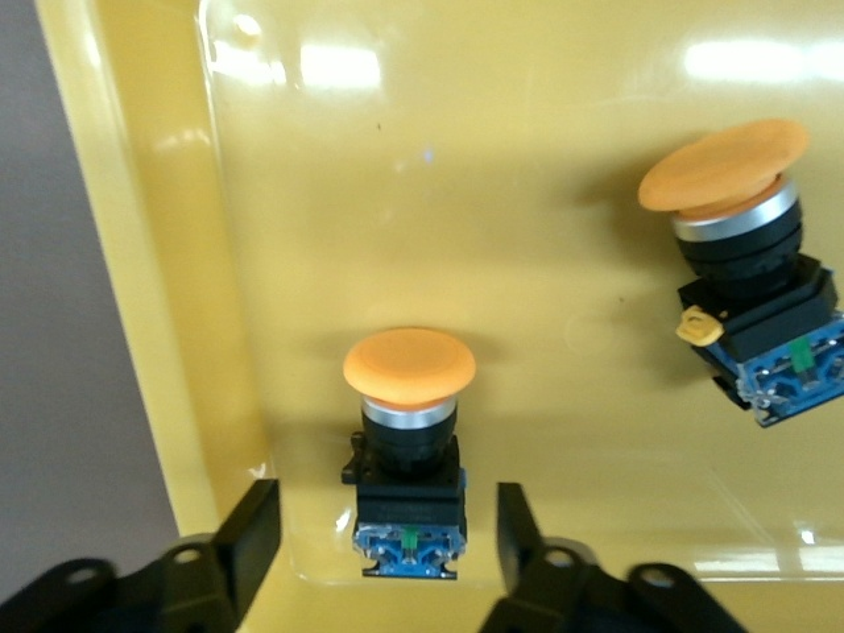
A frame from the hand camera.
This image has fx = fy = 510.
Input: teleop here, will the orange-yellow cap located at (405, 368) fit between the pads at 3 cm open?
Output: no
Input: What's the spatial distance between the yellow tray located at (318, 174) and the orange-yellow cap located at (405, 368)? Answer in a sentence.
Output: Between the yellow tray located at (318, 174) and the orange-yellow cap located at (405, 368), the distance is 6.7 cm.
